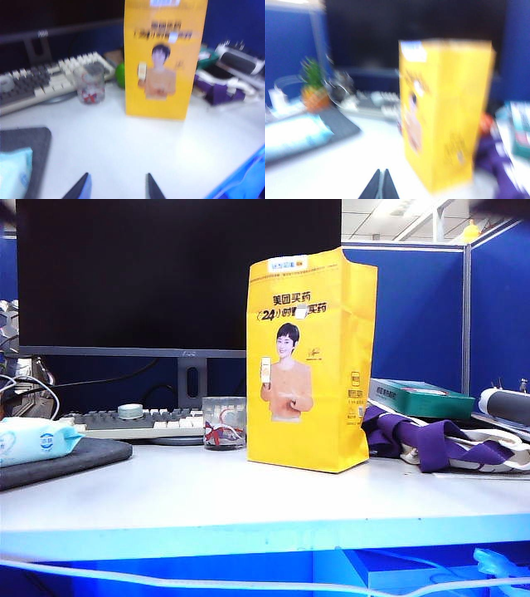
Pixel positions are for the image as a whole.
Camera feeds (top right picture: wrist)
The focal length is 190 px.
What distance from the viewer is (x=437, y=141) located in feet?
1.092

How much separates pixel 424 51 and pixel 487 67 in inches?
4.34

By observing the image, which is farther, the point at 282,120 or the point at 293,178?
the point at 282,120

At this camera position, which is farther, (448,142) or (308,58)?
(308,58)

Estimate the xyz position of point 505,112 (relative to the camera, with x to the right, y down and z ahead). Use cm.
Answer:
(31.6, 4.1, 56.6)

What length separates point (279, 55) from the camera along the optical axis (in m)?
0.796

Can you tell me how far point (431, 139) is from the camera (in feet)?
1.085

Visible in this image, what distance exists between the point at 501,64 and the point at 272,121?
751 mm

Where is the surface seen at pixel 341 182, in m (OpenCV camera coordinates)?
(-0.126, 0.180, 0.411)

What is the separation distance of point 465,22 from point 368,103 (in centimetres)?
45.5

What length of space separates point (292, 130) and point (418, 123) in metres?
0.356

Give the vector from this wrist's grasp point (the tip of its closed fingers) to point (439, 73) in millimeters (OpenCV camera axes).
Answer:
(72, -77, 198)

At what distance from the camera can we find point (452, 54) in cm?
29.5

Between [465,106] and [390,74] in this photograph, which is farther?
[390,74]

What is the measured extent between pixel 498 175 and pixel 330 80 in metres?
0.724

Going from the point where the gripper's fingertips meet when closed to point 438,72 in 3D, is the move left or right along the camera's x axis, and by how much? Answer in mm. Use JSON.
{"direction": "right", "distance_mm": 68}

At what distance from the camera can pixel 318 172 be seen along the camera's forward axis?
446 mm

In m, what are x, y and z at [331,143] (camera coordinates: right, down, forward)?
(-0.200, 0.130, 0.552)

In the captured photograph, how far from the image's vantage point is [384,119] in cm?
71.2

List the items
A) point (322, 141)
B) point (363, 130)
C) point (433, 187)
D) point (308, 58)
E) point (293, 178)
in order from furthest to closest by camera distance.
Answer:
point (308, 58)
point (363, 130)
point (322, 141)
point (293, 178)
point (433, 187)

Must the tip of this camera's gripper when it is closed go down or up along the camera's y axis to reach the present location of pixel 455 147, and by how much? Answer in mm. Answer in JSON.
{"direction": "down", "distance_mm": 54}

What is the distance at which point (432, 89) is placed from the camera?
305 mm

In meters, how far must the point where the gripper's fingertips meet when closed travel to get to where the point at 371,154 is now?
0.428

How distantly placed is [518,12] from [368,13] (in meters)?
0.463

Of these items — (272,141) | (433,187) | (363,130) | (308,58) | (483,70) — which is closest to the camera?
(483,70)

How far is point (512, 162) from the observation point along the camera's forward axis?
35.6 cm

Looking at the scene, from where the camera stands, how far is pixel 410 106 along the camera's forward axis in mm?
406
